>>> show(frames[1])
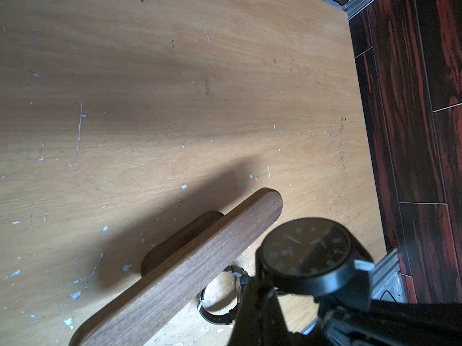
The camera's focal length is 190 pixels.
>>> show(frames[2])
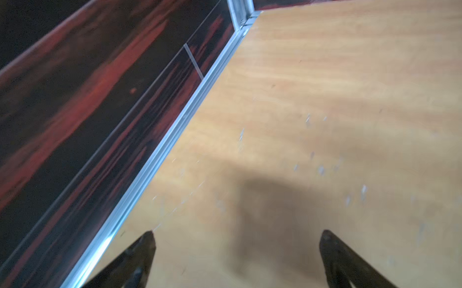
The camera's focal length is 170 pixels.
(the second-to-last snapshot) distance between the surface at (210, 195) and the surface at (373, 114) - 22.4 in
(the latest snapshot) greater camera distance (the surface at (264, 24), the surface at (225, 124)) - the surface at (264, 24)
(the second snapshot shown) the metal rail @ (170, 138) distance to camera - 11.1 in
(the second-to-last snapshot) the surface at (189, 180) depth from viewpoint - 12.1 in
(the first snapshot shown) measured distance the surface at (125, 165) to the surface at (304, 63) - 16.6 in
